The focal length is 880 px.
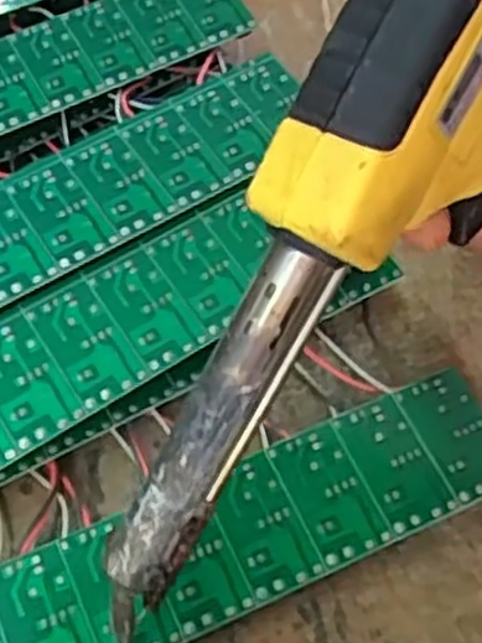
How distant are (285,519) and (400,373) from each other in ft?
0.219

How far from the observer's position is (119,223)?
258 mm

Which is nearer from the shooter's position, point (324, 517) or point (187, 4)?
point (324, 517)

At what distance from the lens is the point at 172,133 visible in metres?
0.275

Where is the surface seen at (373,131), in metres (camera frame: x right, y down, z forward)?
(0.026, -0.038, 0.179)

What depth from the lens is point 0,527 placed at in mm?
247

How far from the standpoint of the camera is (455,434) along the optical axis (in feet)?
0.855

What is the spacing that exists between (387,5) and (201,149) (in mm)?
102

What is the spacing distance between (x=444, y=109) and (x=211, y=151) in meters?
0.102

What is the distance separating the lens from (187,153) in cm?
27.2

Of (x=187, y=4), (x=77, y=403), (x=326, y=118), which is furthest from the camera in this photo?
(x=187, y=4)

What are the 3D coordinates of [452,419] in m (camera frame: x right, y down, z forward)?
(0.058, 0.027, 0.262)

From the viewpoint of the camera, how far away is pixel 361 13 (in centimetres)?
18.4

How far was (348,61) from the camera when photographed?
18.2cm

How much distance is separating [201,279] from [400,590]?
3.95 inches

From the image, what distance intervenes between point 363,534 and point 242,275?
0.078 metres

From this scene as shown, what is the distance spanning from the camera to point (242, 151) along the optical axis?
0.275m

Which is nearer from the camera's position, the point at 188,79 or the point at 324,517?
the point at 324,517

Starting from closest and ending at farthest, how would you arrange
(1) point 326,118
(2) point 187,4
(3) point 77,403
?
(1) point 326,118 → (3) point 77,403 → (2) point 187,4

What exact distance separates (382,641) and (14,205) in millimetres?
157

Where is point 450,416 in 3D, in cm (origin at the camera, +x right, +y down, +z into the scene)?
(5.8, 2.6, 26.3)

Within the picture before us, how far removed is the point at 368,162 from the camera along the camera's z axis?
17.9cm

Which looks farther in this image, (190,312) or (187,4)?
(187,4)
